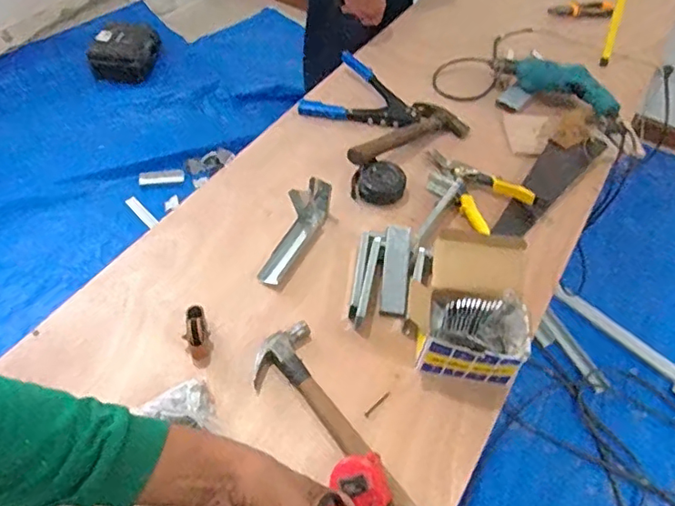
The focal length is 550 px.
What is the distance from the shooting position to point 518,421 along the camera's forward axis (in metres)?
1.466

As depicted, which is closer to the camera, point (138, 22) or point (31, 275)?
point (31, 275)

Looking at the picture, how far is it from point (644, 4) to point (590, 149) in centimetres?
65.7

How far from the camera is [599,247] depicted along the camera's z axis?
2062 mm

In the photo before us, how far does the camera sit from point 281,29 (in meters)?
2.219

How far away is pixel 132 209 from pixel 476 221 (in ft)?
4.375

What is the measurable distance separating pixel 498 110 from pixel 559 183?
21.9 centimetres

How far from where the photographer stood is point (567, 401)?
4.800 ft

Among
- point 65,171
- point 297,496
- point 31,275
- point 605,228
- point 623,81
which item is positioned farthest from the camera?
point 605,228

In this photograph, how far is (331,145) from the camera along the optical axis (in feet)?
3.288

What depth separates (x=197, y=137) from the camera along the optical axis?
202.9 centimetres

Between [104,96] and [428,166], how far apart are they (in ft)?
5.155

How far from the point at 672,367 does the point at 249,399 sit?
1.299m

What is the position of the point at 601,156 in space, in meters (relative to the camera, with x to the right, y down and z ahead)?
(0.494, -0.179, 1.022)

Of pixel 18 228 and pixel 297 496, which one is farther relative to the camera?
pixel 18 228

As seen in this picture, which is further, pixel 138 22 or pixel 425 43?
pixel 138 22

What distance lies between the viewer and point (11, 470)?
380 mm

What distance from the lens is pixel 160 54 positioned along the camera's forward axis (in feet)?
7.171

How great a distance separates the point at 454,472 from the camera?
0.684 m

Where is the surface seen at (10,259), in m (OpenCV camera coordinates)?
(-1.017, 0.021, 1.701)

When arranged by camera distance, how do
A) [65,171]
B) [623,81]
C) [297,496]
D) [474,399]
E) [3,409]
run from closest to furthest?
[3,409] < [297,496] < [474,399] < [623,81] < [65,171]

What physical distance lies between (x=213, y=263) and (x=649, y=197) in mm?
1791

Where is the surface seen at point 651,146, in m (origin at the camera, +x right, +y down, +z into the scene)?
(1.152, -0.392, 2.004)
